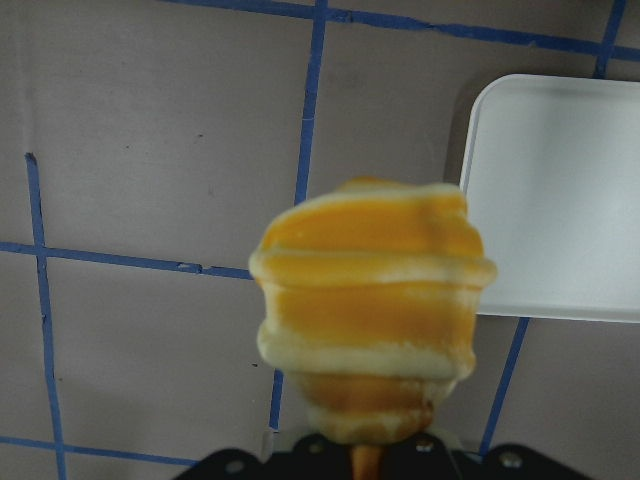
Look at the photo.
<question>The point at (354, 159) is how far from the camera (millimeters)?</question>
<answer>416 millimeters from the camera.</answer>
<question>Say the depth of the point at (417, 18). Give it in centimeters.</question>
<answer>The camera is 37.4 centimeters from the point at (417, 18).</answer>
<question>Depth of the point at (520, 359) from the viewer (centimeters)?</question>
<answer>Its depth is about 48.5 centimeters.</answer>
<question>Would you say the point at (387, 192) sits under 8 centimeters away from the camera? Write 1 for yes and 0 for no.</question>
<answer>0</answer>
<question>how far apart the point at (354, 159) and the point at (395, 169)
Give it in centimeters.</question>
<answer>Just about 3.8 centimeters.</answer>
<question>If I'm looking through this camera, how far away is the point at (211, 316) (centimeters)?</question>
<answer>About 47.3 centimeters.</answer>
